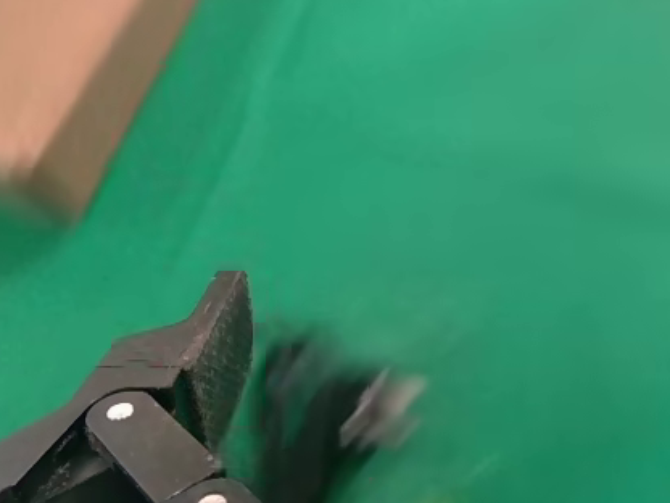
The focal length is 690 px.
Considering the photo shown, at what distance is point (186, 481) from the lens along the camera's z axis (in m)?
0.093

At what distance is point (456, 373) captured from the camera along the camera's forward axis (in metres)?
0.317

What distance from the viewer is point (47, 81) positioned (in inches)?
16.57

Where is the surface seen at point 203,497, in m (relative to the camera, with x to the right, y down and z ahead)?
(-0.016, 0.030, 0.089)

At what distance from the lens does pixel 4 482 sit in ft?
0.320

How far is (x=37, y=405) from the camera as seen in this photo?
1.166 feet

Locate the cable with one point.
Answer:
(314, 424)

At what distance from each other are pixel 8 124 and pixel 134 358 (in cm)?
34.0

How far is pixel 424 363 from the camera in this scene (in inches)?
12.68

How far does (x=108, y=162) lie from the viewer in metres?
0.396

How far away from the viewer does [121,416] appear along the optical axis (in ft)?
0.351

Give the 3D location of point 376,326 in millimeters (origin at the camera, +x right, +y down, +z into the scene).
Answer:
(21, 36, 333)
